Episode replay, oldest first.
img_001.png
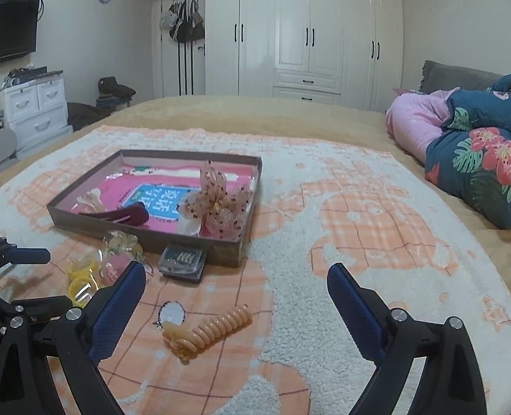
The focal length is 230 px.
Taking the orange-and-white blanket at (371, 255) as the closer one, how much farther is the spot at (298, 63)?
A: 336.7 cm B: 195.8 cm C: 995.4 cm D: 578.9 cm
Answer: B
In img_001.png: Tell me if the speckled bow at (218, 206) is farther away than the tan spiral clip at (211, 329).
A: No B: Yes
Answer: B
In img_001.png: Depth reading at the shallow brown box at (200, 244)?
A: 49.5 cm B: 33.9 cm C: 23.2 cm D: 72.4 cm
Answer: C
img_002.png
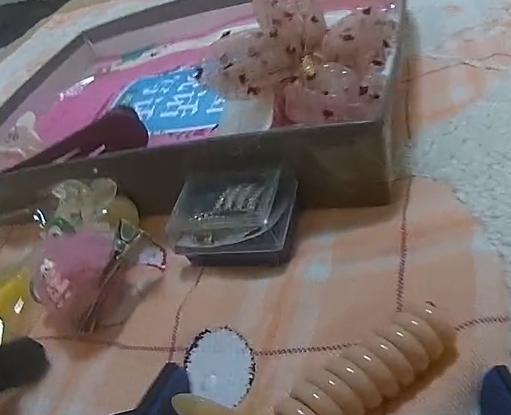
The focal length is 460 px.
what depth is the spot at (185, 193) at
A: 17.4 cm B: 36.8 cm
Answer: A
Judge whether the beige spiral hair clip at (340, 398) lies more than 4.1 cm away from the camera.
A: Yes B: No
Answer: A
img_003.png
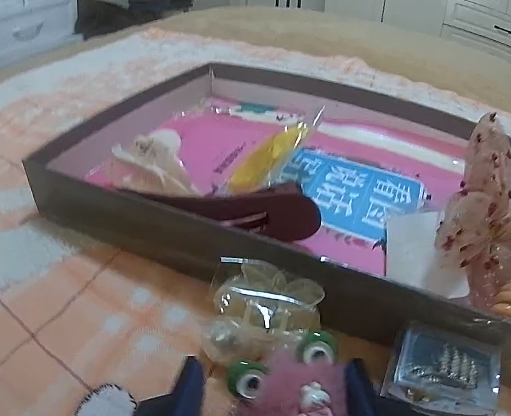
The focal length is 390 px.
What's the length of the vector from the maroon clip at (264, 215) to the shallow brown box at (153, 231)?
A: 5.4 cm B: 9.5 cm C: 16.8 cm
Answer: A
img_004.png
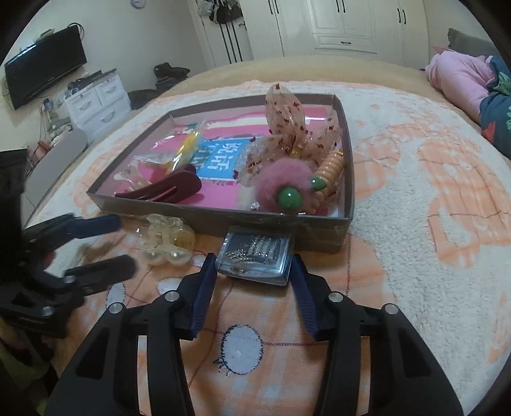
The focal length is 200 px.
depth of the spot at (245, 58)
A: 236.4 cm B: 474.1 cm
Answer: A
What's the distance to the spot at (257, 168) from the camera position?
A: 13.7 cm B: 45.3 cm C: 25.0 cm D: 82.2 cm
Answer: A
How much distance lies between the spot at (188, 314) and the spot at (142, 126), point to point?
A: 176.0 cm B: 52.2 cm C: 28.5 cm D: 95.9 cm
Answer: B
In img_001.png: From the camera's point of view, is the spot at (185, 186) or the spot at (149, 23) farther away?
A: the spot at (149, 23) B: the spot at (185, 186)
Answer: A
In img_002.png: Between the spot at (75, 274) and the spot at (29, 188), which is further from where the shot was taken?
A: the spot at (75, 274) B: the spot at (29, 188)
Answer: B
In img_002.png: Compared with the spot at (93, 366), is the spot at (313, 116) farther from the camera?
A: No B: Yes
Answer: B
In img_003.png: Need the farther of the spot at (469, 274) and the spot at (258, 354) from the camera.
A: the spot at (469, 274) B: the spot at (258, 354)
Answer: A
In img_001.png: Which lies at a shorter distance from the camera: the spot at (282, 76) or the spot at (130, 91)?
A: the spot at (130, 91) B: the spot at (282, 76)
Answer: A
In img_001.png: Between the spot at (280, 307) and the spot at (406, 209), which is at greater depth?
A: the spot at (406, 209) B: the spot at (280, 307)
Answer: A
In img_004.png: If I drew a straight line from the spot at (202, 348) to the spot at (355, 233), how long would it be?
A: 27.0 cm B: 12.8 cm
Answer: B
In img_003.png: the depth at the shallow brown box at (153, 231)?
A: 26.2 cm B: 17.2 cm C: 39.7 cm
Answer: B
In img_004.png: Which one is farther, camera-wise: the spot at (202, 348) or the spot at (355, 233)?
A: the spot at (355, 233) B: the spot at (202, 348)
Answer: A
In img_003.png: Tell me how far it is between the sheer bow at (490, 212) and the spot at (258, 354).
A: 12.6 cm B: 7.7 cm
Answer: A
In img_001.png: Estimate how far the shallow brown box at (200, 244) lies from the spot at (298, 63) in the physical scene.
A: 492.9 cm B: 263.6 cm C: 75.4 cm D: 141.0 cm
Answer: B
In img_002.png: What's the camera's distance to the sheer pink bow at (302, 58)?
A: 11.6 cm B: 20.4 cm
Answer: B
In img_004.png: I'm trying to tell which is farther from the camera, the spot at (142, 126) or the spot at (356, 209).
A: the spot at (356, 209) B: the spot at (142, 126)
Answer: B
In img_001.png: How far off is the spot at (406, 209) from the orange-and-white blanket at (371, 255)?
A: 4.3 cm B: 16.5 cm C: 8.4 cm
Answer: B
